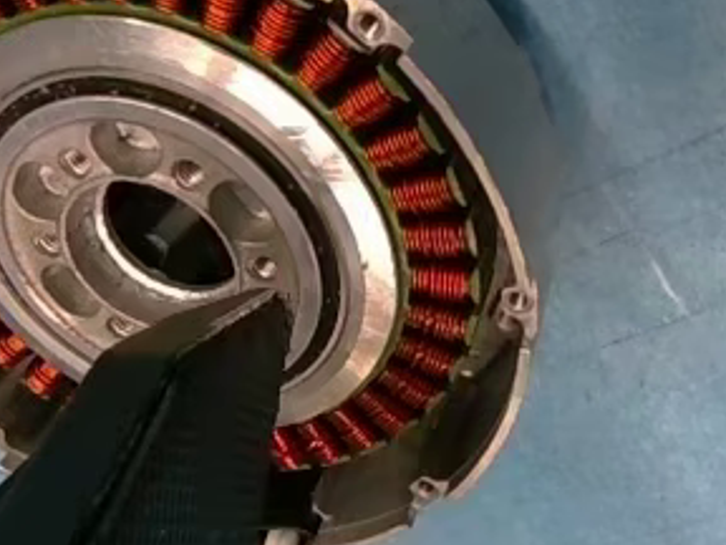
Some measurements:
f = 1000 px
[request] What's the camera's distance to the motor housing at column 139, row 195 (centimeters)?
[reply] 12.9 cm
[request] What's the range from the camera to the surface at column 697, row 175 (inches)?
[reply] 5.1 in
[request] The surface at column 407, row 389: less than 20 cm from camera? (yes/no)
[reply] yes
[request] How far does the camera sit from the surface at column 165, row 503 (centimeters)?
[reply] 7.8 cm
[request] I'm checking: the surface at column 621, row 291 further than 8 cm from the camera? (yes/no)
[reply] yes
